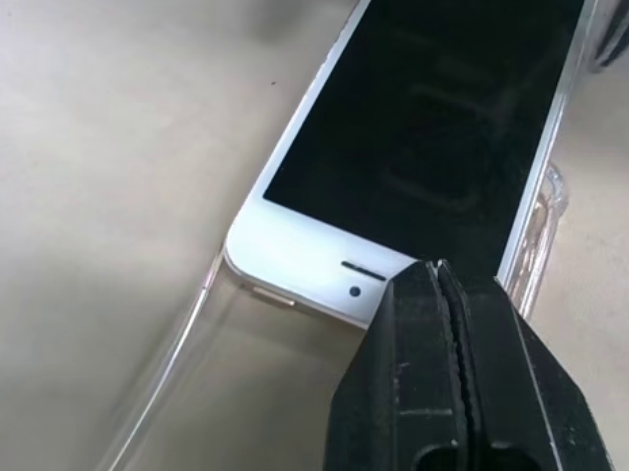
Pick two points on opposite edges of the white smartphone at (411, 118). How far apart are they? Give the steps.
Physical size ≈ 5.8 cm
Endpoints: (310, 85), (545, 164)
Size in pixels = √((545 - 310)² + (164 - 85)²) = 248 px
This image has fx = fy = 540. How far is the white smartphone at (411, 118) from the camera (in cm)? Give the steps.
Distance from the camera = focal length · physical size / size in pixels = 540 · 5.8 / 248 = 12.6 cm
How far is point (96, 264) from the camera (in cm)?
10.3
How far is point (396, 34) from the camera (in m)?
0.132
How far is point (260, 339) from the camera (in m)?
0.102
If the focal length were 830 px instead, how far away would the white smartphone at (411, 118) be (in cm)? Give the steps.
Distance from the camera = focal length · physical size / size in pixels = 830 · 5.8 / 248 = 19.4 cm
